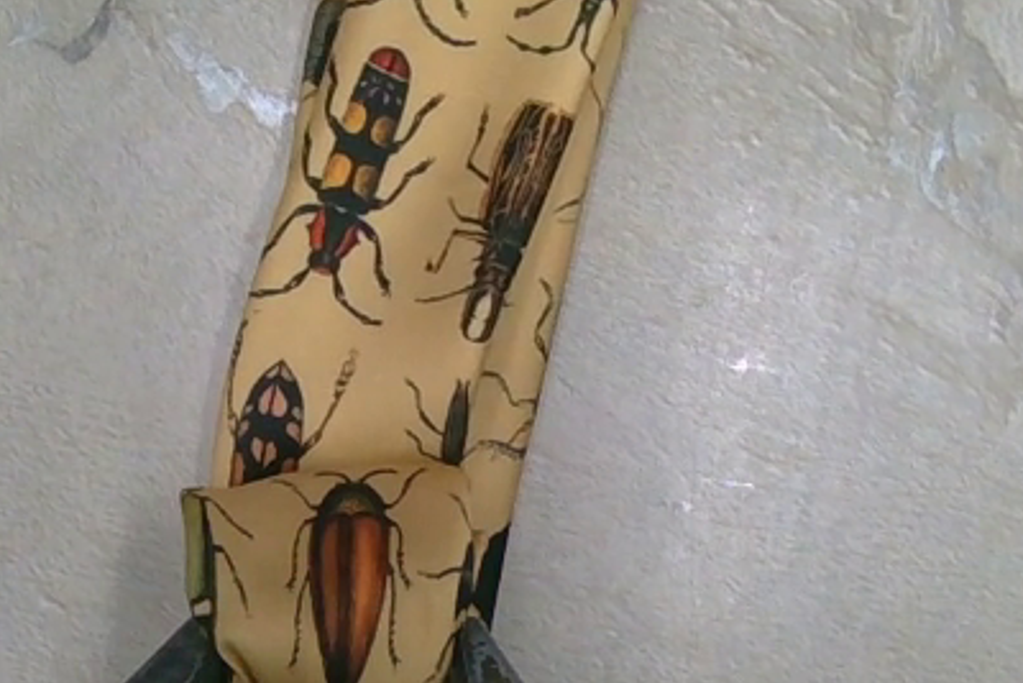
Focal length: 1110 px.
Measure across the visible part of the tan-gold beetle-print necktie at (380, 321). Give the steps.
Real size ≈ 4.2 cm
Opposite edges: (252, 292), (549, 360)
Size in the image = √((549 - 252)² + (360 - 292)²) = 305 px
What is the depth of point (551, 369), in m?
0.160
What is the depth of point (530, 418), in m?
0.156
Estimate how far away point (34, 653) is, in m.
0.153
